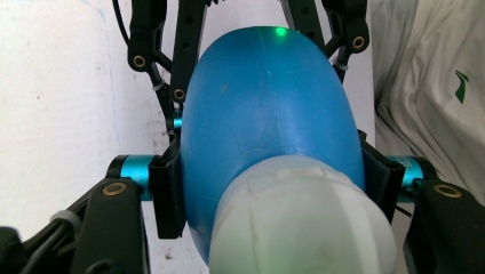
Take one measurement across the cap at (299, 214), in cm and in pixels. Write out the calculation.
Actual size ≈ 3.9 cm
Edges: (216, 214), (383, 214)
Apparent size = 383 - 216 = 167 px
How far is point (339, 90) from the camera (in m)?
0.09
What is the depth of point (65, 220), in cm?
6.7
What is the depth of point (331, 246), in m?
0.05
